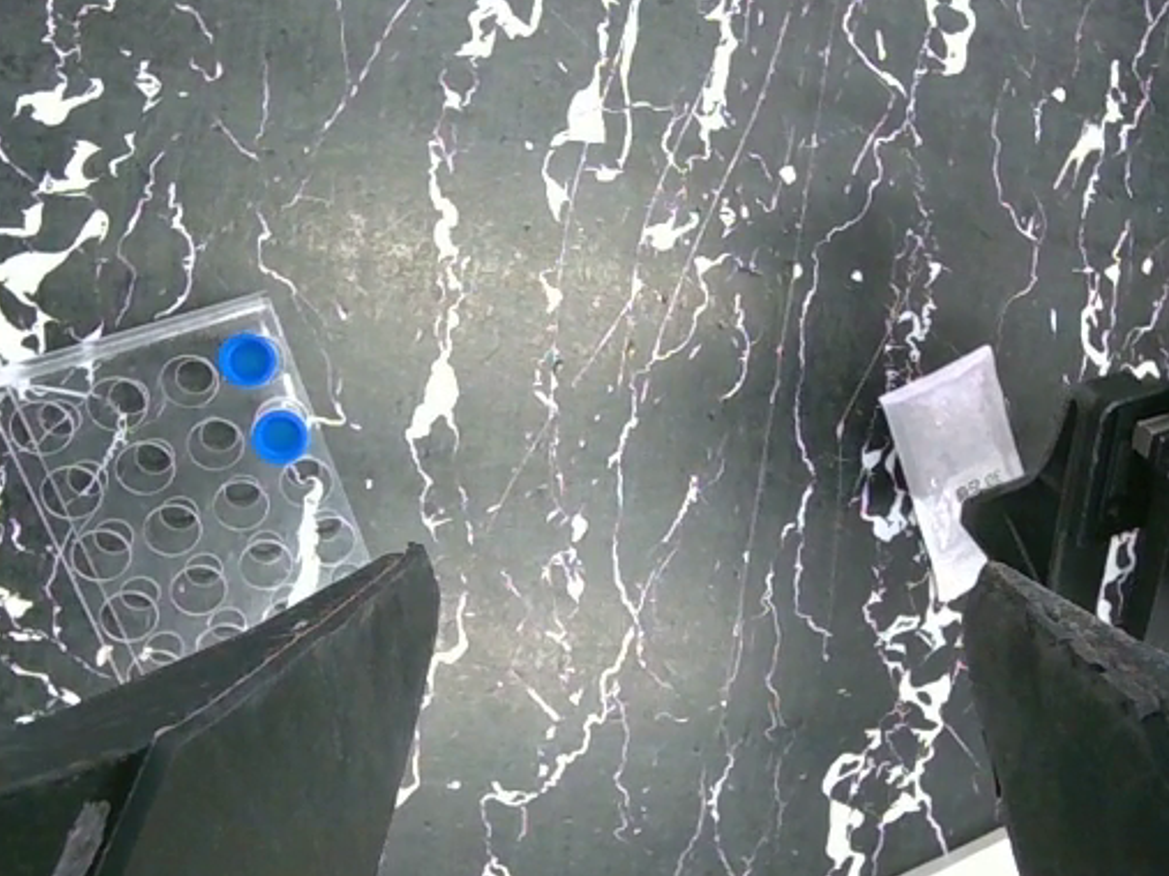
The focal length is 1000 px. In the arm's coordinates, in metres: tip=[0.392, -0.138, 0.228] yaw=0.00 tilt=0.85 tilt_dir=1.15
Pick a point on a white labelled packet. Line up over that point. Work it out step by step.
White labelled packet: pixel (946, 411)
Where the gripper would land: (444, 434)
Gap right in the picture: about 0.205 m
Gap up in the picture: about 0.001 m
Picture right, in the arm's axes = (cos(yaw), sin(yaw)) = (cos(0.00), sin(0.00)) = (1.000, 0.000)
Picture up, in the arm's axes = (-sin(yaw), cos(yaw)) = (0.000, 1.000)
Move = gap right * picture right + gap up * picture up = 0.205 * (1.000, 0.000) + 0.001 * (0.000, 1.000) = (0.205, 0.001) m
New position = tip + move = (0.392, -0.138) + (0.205, 0.001) = (0.597, -0.137) m
Distance to move = sqrt(0.205^2 + 0.001^2) = 0.205 m
Lined up already (within 0.02 m)? 0.205 >= 0.02, so no
